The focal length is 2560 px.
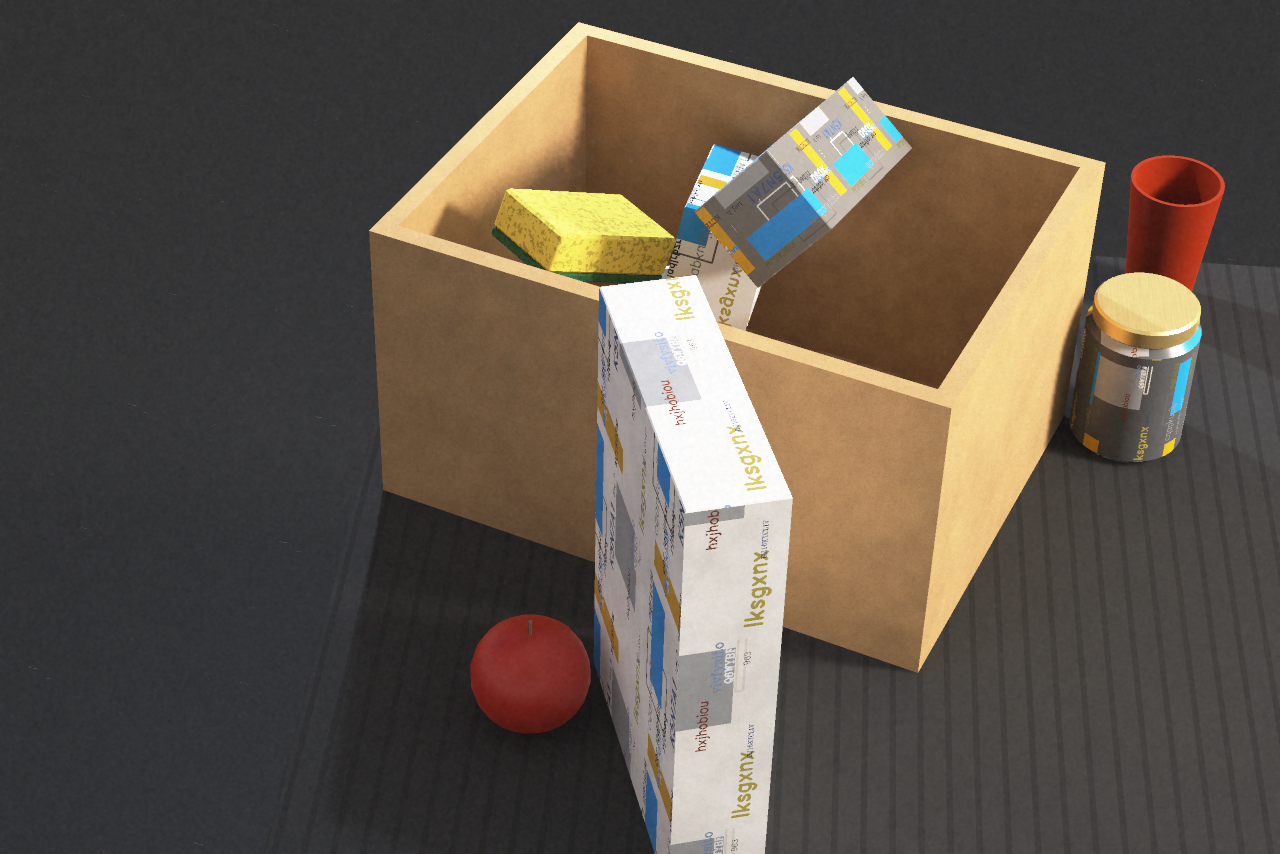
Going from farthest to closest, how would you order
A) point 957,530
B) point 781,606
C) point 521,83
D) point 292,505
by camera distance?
point 292,505
point 521,83
point 957,530
point 781,606

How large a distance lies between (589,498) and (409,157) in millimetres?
1627

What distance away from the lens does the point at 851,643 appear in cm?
167.1

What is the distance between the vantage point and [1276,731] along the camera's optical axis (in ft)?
5.33

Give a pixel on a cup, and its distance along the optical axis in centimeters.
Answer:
[1171, 216], 189.6 centimeters

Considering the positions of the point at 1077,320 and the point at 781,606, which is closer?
the point at 781,606

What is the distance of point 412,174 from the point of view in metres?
3.23

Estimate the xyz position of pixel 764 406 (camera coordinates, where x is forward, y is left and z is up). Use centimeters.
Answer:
(158.6, -7.7, 1.3)

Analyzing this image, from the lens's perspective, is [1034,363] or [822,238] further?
[822,238]

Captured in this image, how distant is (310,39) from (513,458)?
1.89 m

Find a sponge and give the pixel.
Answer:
[583,235]

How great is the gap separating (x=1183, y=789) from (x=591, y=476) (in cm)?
42.9

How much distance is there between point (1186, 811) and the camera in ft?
5.15

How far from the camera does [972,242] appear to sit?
180.2 cm

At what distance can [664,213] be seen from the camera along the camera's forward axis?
1911 millimetres

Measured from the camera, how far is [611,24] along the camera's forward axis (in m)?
3.53

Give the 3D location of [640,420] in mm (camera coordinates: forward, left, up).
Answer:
(1403, 0, 4)

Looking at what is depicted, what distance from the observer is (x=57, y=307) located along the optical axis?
117.93 inches

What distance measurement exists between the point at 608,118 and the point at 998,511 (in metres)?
0.41
